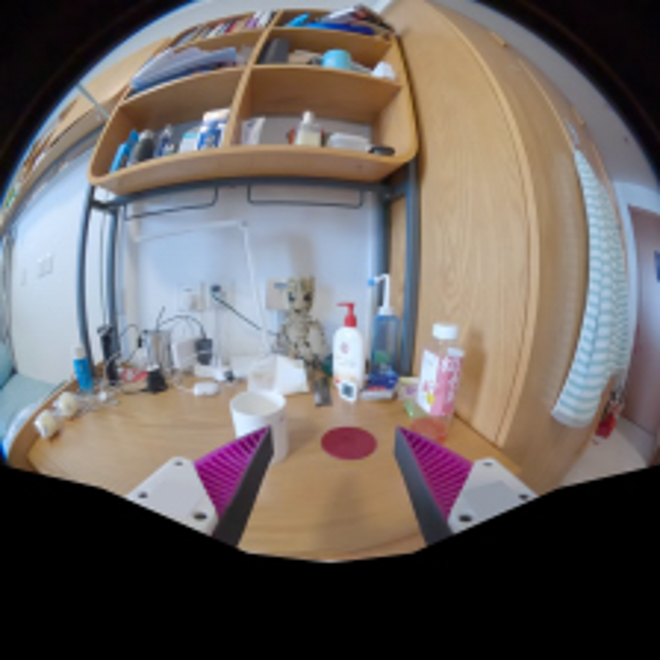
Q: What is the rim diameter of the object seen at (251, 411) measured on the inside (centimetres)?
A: 7.0cm
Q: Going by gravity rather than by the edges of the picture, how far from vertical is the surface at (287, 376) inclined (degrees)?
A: 21°
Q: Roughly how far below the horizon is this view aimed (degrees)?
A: 12°
